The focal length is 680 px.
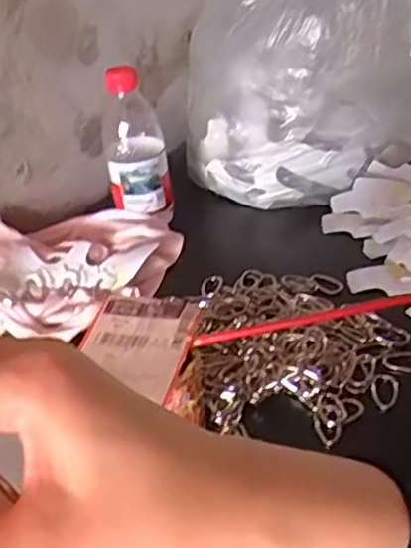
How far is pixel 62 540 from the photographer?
20.0 centimetres

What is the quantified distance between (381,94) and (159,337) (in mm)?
390

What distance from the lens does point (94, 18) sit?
713mm

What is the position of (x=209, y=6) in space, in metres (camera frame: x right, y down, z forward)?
(0.005, -0.319, 0.796)

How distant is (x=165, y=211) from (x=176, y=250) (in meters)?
0.064

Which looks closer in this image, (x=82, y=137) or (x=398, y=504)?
(x=398, y=504)

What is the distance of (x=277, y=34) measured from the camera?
0.666 m

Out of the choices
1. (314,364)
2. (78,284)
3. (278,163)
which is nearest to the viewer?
(314,364)

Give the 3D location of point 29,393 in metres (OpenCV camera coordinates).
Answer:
(-0.052, 0.035, 0.205)

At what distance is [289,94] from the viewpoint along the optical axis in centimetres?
69.7

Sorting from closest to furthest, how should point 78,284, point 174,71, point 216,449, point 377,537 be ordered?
point 216,449 < point 377,537 < point 78,284 < point 174,71

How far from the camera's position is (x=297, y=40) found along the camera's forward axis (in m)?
0.661

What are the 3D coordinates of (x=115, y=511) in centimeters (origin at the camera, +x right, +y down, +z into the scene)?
(-2.7, 7.0, 20.6)

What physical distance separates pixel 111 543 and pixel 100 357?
0.284 meters

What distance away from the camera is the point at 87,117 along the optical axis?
0.757m

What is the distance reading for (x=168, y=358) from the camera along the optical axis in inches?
18.63

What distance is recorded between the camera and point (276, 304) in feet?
1.977

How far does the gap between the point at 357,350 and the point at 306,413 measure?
0.237ft

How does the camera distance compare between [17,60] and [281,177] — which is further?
[281,177]

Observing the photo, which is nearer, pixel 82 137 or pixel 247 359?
pixel 247 359

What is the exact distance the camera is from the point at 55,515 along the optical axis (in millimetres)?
202

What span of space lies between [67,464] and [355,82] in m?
0.586

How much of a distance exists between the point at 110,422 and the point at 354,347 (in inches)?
15.05
